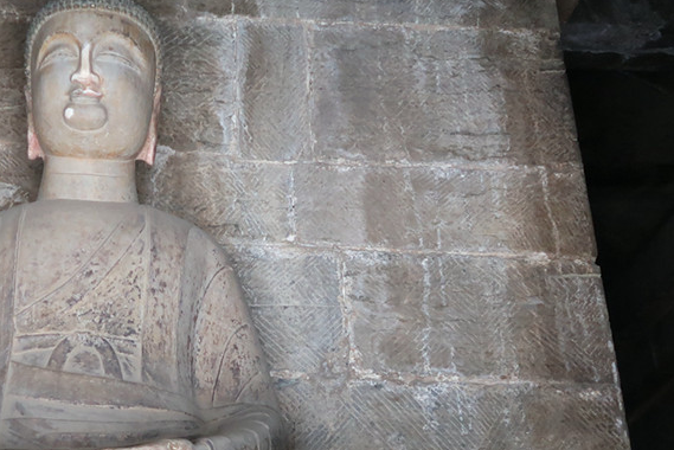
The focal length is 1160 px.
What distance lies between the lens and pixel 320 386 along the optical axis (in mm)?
3977

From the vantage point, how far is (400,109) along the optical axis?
15.2ft

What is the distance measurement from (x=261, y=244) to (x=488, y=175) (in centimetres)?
93

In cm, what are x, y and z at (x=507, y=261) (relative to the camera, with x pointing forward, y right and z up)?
(436, 60, -13)

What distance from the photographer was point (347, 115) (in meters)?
4.56

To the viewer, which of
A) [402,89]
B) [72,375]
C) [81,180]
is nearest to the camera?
[72,375]

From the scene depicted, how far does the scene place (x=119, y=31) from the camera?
399 centimetres

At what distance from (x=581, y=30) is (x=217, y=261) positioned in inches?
174

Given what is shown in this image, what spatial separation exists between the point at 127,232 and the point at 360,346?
94cm

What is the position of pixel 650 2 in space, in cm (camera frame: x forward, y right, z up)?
(754, 187, 134)

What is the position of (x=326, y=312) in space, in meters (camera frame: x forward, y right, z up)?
(4.13, -0.04, -0.31)

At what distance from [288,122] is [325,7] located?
0.57m

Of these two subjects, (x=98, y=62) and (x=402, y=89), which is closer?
(x=98, y=62)

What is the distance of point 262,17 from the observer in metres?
4.71

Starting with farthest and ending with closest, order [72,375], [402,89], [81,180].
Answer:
[402,89]
[81,180]
[72,375]

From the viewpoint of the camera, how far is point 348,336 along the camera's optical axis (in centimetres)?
409

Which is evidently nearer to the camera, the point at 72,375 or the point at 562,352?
the point at 72,375

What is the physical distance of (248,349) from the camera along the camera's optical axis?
3609 millimetres

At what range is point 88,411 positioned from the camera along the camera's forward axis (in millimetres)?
3205

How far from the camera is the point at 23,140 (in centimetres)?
424

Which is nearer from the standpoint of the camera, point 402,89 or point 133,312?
point 133,312

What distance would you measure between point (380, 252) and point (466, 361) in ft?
1.63

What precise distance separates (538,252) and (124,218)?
155 centimetres
